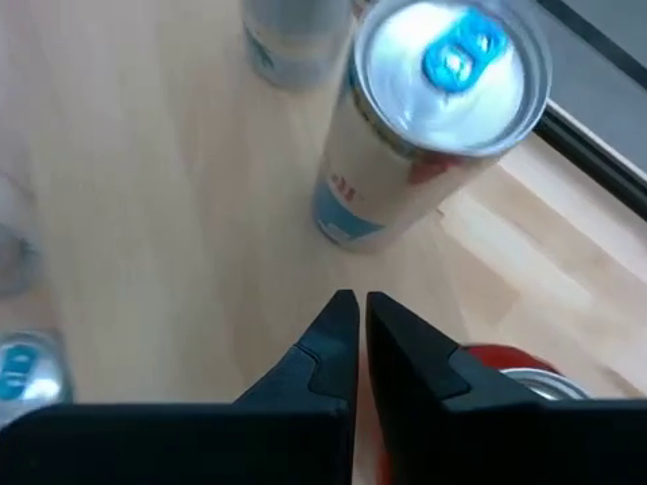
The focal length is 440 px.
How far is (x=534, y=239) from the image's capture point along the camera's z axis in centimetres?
40.2

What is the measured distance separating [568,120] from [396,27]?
382mm

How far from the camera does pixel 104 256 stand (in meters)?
0.223

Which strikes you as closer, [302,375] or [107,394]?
[302,375]

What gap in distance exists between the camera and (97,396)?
0.689 feet

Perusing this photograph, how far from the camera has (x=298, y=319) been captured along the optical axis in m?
0.226

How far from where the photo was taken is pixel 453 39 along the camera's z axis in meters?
0.111

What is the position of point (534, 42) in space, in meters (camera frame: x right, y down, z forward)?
(0.057, -0.054, 0.115)

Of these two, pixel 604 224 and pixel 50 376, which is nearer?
pixel 50 376

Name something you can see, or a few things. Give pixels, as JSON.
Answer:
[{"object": "red can", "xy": [514, 371]}]

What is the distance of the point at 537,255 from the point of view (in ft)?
1.309

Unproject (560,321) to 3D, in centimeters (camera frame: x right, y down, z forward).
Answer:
(21.2, 7.1, 38.8)

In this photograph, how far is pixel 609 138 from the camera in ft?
4.564

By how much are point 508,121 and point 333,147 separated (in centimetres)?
5.7

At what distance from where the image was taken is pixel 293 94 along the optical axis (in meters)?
0.250

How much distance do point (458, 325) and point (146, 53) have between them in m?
0.230

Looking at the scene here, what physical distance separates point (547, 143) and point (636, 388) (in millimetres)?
237

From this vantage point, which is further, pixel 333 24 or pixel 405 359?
pixel 333 24
